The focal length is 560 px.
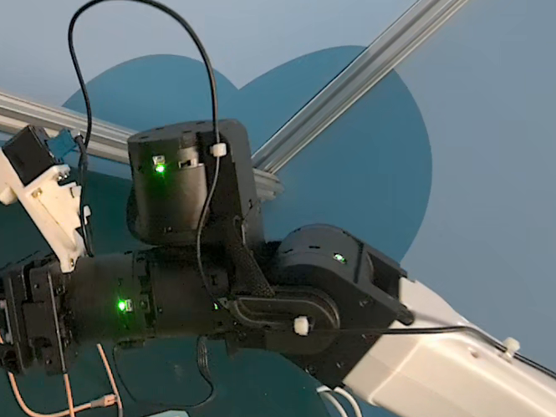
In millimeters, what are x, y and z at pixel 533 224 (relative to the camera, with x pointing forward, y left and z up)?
(808, -284, -21)

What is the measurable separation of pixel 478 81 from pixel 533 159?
0.366ft

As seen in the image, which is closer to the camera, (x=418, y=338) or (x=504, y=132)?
(x=418, y=338)

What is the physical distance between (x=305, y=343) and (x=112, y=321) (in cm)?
10.7

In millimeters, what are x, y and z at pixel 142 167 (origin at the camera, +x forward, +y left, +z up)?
(299, 72, 20)

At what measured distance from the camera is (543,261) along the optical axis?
0.80 m

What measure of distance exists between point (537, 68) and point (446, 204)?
176 mm

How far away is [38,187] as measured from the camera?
311 millimetres

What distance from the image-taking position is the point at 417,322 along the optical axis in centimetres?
32.6

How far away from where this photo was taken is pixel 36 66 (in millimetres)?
576

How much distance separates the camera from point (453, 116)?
85.1 cm

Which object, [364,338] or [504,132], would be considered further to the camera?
[504,132]

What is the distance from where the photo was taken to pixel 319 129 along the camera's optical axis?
0.91 metres

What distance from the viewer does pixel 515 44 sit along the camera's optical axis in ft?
2.72

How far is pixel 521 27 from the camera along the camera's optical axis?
82.7cm

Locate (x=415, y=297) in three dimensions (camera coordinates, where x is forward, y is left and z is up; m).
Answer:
(0.342, -0.068, -0.046)

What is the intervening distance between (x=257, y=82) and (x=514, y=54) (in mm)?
302

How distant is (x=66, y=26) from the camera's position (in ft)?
1.84

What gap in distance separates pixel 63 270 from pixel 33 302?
0.03 meters

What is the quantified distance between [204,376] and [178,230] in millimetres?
377
